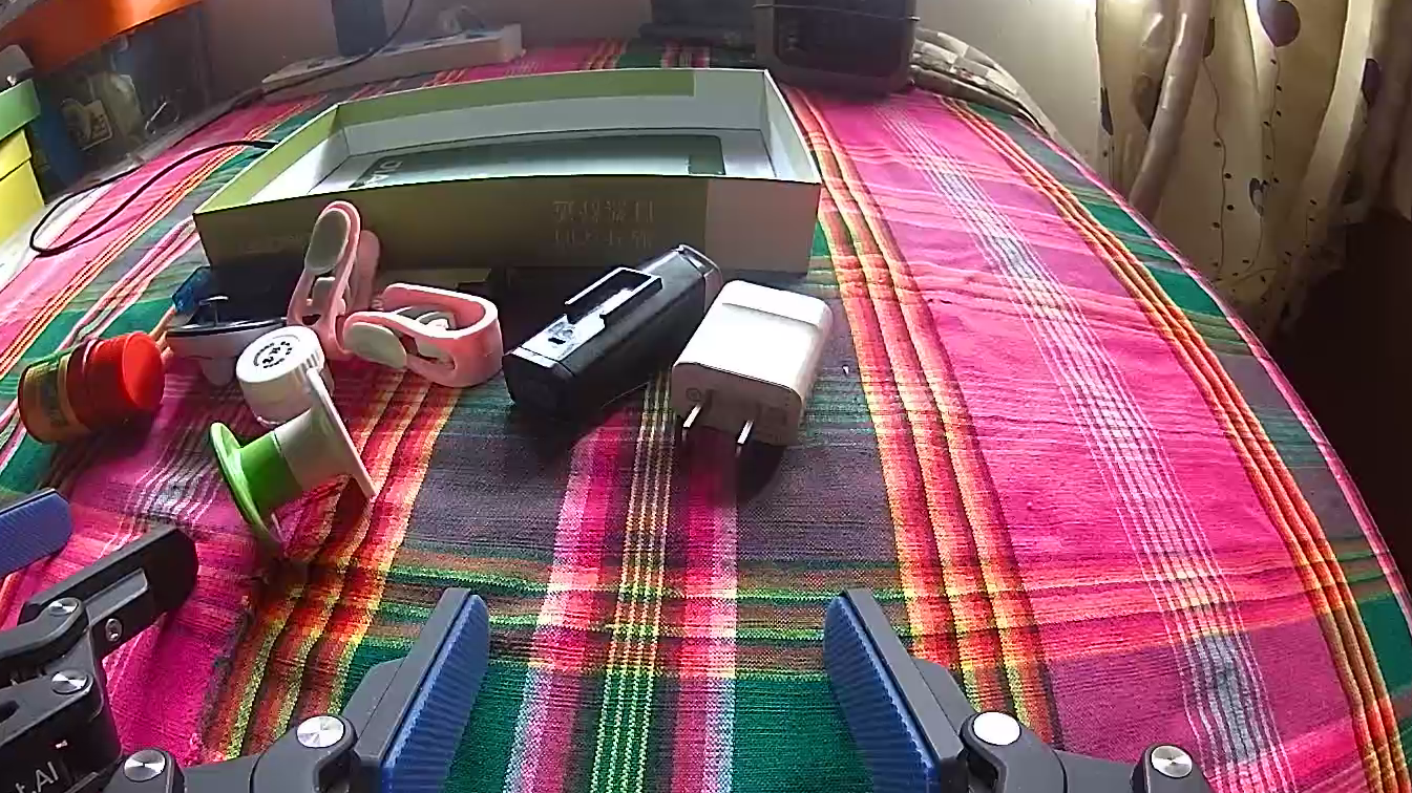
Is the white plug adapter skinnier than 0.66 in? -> No
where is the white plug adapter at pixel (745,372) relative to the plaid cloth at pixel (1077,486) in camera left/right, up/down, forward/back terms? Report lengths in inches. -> left by 3.7, up by 1.1, forward by 0.1
